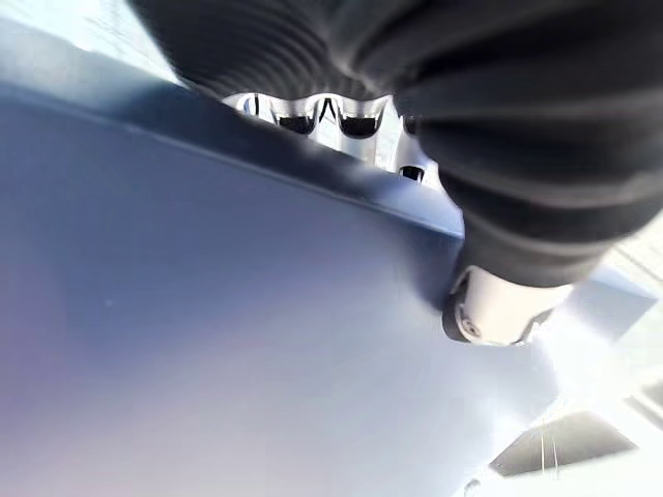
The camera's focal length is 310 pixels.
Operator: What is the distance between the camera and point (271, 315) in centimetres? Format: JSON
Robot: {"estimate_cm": 8.0}
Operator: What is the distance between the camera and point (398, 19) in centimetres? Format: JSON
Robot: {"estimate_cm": 4.6}
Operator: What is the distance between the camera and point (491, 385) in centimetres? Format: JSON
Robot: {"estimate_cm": 14.9}
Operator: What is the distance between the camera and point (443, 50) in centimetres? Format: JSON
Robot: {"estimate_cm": 4.6}
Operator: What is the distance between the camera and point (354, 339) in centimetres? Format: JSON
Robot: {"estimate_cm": 9.5}
